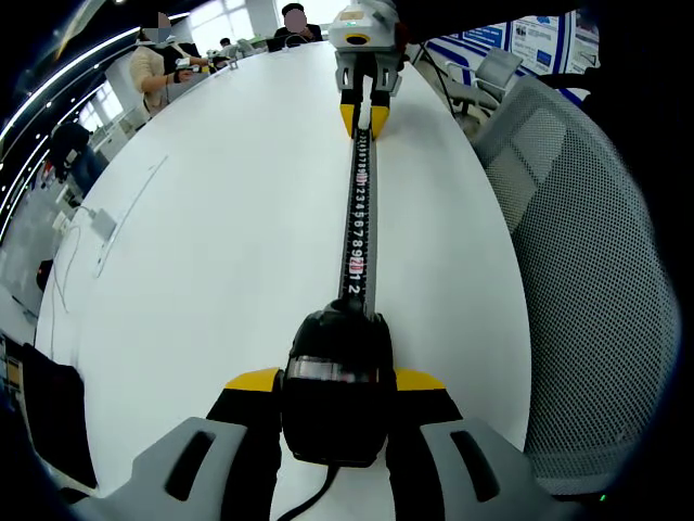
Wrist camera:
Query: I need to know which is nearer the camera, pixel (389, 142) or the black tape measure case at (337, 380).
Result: the black tape measure case at (337, 380)
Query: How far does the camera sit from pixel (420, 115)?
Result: about 317 mm
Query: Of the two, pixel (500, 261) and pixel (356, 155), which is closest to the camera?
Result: pixel (500, 261)
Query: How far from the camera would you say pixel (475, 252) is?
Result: about 197 mm
